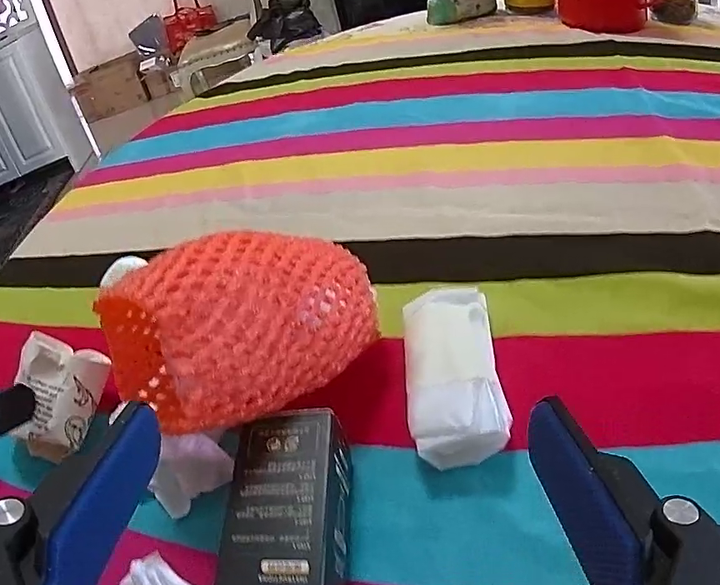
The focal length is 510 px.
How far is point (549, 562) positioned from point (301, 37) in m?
2.387

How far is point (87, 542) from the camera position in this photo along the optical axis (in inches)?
3.10

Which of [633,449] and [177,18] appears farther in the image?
[177,18]

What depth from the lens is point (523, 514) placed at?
0.187m

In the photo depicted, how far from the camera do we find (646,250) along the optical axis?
0.917 ft

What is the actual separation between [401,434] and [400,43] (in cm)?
61.0

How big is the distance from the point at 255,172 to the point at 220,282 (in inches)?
11.45

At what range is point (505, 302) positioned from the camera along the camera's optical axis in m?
0.276

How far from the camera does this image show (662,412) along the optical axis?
7.98 inches

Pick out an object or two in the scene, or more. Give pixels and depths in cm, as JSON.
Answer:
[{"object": "black rectangular box", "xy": [287, 525], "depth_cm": 16.2}]

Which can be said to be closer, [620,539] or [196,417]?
[620,539]

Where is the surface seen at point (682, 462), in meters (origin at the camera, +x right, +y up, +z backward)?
(0.139, -0.075, -0.181)

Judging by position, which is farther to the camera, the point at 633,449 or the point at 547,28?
the point at 547,28

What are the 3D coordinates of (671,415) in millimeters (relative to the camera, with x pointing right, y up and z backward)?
(142, -57, -200)

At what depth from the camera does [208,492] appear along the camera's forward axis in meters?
0.221

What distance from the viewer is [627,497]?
81 millimetres

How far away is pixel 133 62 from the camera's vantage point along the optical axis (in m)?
3.390

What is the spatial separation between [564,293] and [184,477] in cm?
21.8
